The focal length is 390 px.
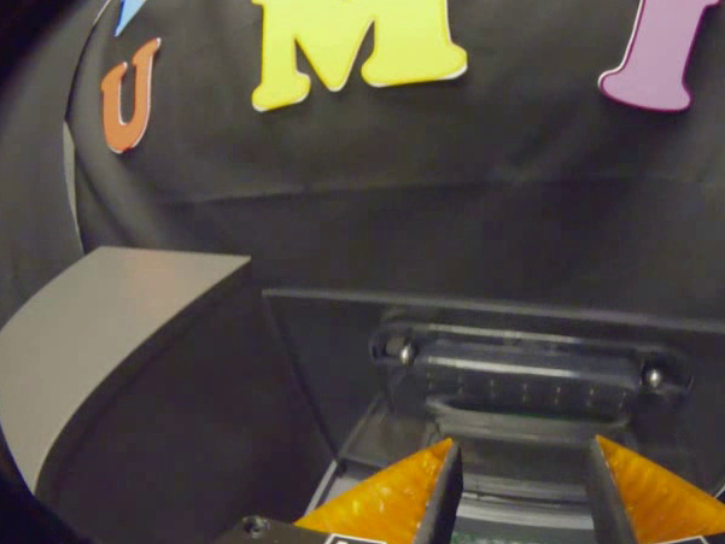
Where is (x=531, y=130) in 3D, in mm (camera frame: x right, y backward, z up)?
(220, -482, 236)

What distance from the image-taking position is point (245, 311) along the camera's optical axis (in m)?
0.363

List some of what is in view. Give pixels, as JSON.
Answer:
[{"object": "grey box-like block", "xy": [100, 349]}]

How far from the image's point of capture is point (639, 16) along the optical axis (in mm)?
314

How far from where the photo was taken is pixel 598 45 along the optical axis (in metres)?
0.370

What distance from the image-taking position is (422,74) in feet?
1.592

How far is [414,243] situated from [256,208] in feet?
1.087

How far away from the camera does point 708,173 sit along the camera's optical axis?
1.254 feet

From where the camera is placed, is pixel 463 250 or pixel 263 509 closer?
pixel 263 509

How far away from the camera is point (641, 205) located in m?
0.469

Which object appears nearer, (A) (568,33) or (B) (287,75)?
(A) (568,33)

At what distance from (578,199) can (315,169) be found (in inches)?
17.12

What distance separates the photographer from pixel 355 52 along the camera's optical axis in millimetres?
499

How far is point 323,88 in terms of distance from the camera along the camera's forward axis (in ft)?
1.825

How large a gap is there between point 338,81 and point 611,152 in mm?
434

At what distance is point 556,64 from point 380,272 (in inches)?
19.36

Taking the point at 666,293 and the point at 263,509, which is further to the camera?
the point at 666,293

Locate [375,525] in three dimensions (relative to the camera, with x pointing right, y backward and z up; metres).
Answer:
(-0.005, -0.084, -0.075)
